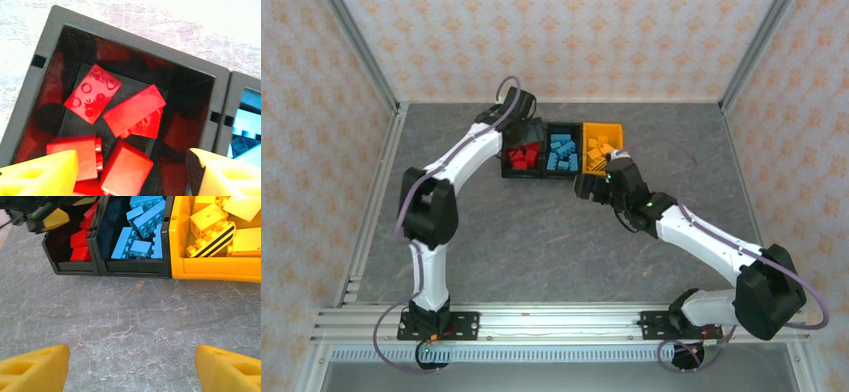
### The orange-yellow plastic bin seen at (216, 270) — how much sideways and how much up or down to line up?
4.0 in right, then 0.5 in up.

### In the wrist camera image, what side-to-side and up-down translation aligns the tool tip with the blue studded plastic bricks seen at (142, 222)?
0.7 in right, then 2.4 in up.

### For alignment with the orange-yellow plastic bricks seen at (208, 218), is a left correction of the hand required? (yes/no)
No.

### What's the tool-frame vertical offset between the gripper's line and the black-striped brick seen at (213, 236)?
1.9 in up.

### wrist view, how much up or down to line the jaws with the orange-yellow plastic bricks seen at (208, 218)?
2.7 in up.

### Depth to the blue studded plastic bricks seen at (142, 222), please.
About 10.6 in.

### Relative to my fingertips, how far to the side is the black-striped brick seen at (213, 236)?
4.1 in right.

